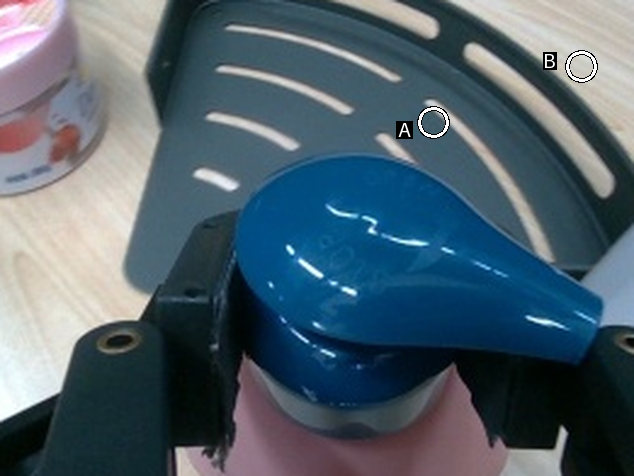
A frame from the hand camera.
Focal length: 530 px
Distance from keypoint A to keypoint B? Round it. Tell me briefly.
About 11 centimetres apart.
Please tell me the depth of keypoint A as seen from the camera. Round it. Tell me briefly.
Maybe 29 centimetres.
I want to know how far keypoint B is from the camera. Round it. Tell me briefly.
Maybe 32 centimetres.
